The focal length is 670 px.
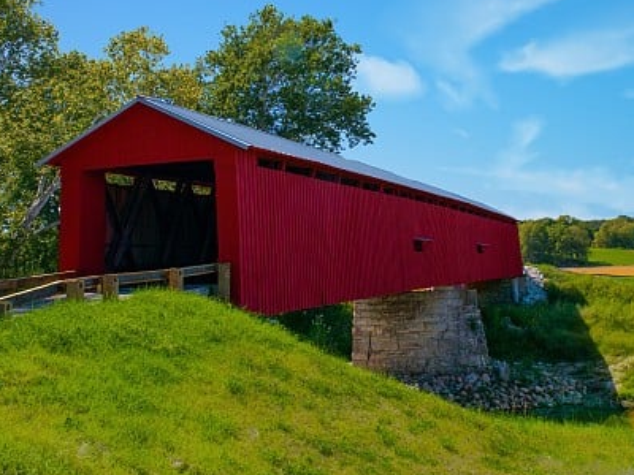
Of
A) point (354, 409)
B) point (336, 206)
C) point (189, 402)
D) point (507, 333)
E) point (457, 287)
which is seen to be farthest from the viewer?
point (507, 333)

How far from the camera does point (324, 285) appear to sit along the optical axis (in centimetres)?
1747

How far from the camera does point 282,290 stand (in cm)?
1605

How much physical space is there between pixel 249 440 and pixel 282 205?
7.33m

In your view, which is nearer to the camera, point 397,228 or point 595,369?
point 397,228

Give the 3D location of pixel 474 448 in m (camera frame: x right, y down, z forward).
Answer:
(2.96, 3.90, 12.74)

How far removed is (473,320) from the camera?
2728 cm

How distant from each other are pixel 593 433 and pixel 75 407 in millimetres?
13673

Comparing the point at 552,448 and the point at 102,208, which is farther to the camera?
the point at 102,208

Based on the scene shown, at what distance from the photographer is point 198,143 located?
1549 cm

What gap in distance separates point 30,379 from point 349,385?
566cm

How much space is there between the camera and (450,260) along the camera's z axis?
26.6 metres

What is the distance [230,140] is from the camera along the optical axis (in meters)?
14.5

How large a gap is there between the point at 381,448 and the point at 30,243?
2186cm

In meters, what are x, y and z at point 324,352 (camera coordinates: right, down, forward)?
(0.18, 2.34, 14.26)

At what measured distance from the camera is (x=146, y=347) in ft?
36.5

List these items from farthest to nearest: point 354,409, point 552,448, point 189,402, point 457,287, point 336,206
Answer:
point 457,287
point 336,206
point 552,448
point 354,409
point 189,402

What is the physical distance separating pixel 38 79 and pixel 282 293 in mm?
19897

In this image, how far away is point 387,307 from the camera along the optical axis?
25.8 metres

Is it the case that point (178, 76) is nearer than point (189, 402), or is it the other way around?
point (189, 402)

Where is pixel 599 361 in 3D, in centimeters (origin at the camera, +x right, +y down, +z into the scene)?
(1248, 545, 2936)

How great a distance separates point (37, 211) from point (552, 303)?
86.4 feet

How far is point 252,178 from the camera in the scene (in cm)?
1516
